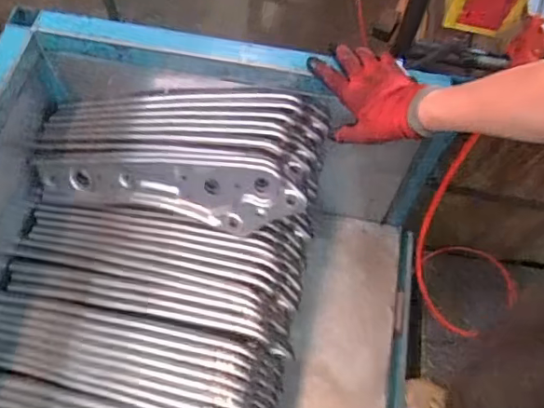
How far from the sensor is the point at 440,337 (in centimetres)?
128.8

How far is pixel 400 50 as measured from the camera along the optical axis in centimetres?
69.5

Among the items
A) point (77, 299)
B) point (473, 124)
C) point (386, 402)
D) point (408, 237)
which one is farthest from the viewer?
point (408, 237)

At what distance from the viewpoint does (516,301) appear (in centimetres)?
128.7

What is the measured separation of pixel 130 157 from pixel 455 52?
1.554ft

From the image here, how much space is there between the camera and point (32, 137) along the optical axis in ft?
2.771

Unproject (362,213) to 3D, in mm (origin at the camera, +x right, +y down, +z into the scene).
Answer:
(178, 19, 1027)

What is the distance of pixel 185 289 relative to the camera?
0.746 metres

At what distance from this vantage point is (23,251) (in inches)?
32.85

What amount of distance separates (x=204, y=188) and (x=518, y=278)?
0.931 metres

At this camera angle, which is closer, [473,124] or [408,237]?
[473,124]

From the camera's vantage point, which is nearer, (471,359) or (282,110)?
(282,110)

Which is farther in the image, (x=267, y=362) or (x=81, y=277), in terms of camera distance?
(x=81, y=277)

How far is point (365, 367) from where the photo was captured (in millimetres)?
918

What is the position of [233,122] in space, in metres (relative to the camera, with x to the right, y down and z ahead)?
(-0.054, -0.113, 0.728)

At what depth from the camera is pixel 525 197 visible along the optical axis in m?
1.071

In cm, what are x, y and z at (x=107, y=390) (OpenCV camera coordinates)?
(-21.9, 24.9, 69.8)

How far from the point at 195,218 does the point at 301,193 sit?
174 mm

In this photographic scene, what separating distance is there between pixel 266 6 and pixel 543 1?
204.3 cm

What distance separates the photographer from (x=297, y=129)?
0.722 meters

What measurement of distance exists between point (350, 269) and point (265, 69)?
0.461m

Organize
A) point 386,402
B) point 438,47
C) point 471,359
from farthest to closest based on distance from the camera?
1. point 471,359
2. point 386,402
3. point 438,47

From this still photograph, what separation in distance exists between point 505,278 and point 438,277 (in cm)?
16.2
